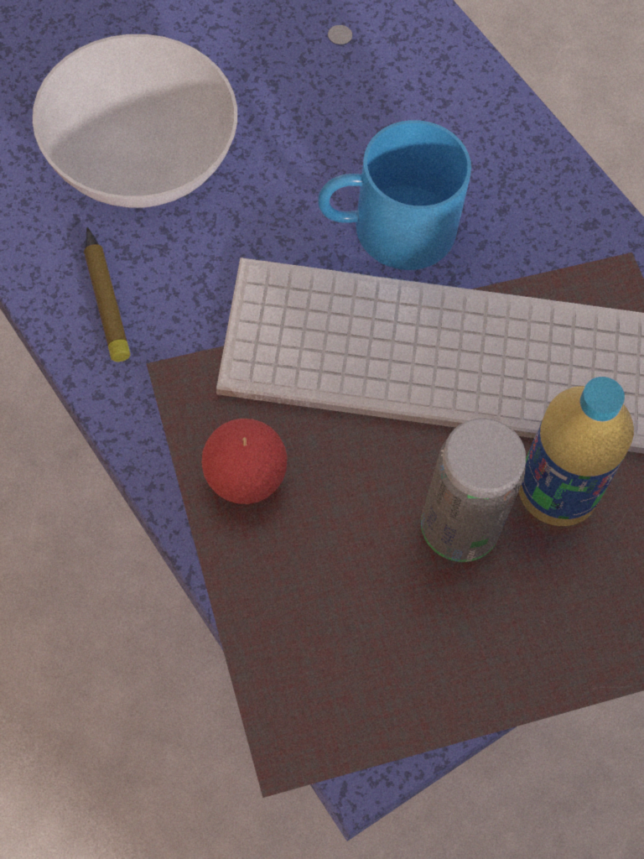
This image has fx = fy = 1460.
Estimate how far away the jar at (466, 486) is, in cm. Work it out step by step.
True span: about 6.4 cm
Edge pixels: (433, 473), (512, 506)
Apparent span = sqrt((512 - 433)^2 + (506 - 473)^2) = 86 px
Distance = focal length * true span / apparent span = 1460 * 6.4 / 86 = 108.7 cm
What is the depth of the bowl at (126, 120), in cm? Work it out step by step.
True span: about 17.6 cm
Edge pixels: (33, 120), (236, 120)
Apparent span = 236 - 33 = 203 px
Distance = focal length * true span / apparent span = 1460 * 17.6 / 203 = 126.6 cm
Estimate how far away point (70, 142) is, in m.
1.31
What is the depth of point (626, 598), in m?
1.17
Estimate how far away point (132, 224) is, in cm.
129.7
